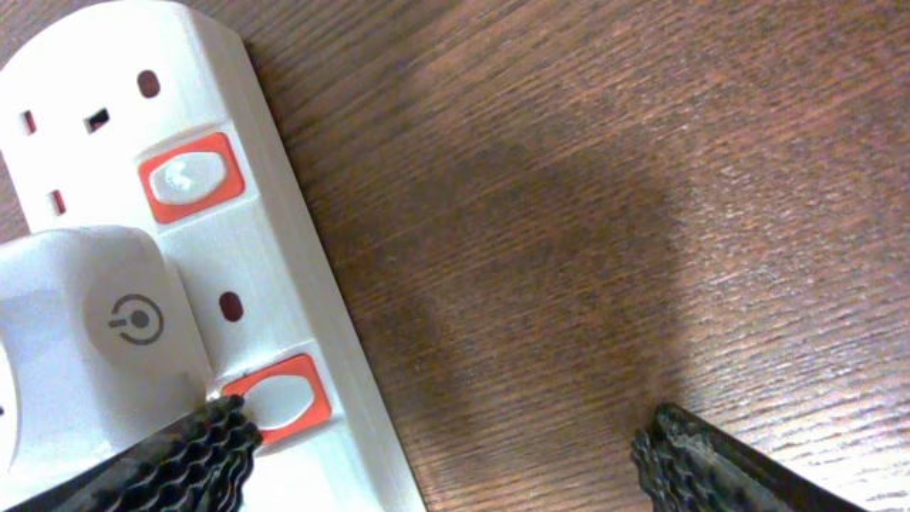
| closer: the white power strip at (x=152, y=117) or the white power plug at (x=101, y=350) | the white power plug |
